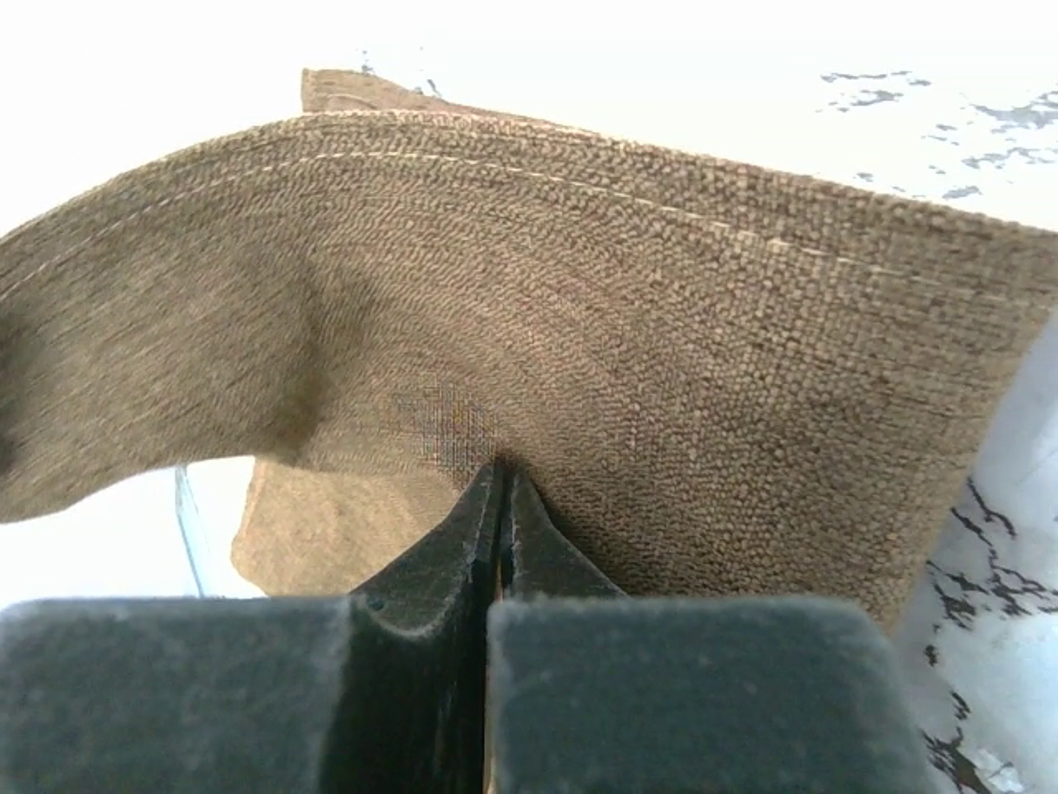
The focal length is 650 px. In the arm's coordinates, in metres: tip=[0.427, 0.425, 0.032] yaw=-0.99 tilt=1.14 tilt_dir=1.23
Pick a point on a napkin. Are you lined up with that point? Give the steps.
Napkin: pixel (695, 315)
Going straight down, the gripper lands at: (550, 480)
Error right in the picture ≈ 0.063 m
Error up in the picture ≈ 0.034 m
Picture right, in the arm's axes = (cos(yaw), sin(yaw)) = (cos(-0.99), sin(-0.99)) = (0.549, -0.836)
Picture up, in the arm's axes = (-sin(yaw), cos(yaw)) = (0.836, 0.549)
Move = error right * picture right + error up * picture up = 0.063 * (0.549, -0.836) + 0.034 * (0.836, 0.549) = (0.063, -0.034) m
Target = tip + move = (0.427, 0.425) + (0.063, -0.034) = (0.490, 0.391) m
Length of the move = sqrt(0.063^2 + (-0.034)^2) = 0.072 m
Lined up (within 0.02 m)? 0.072 >= 0.02, so no
